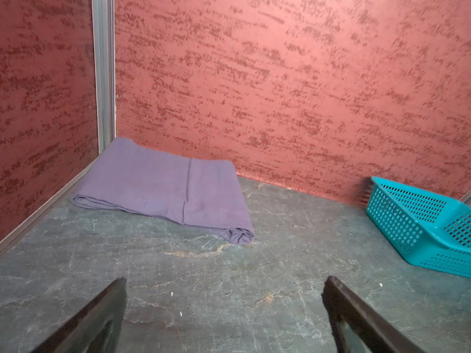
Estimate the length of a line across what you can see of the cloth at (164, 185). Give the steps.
Physical span ≈ 33.1 cm
Endpoints: (90, 168), (245, 205)
Span in the image = √((245 - 90)² + (205 - 168)²) = 159 px
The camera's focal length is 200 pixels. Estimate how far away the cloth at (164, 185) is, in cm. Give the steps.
Depth = focal length · physical span / span in the image = 200 · 33.1 / 159 = 41.6 cm
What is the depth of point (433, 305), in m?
0.41
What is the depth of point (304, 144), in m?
0.60
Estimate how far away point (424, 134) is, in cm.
57.7
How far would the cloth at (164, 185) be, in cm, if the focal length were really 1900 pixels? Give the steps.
Depth = focal length · physical span / span in the image = 1900 · 33.1 / 159 = 395.5 cm
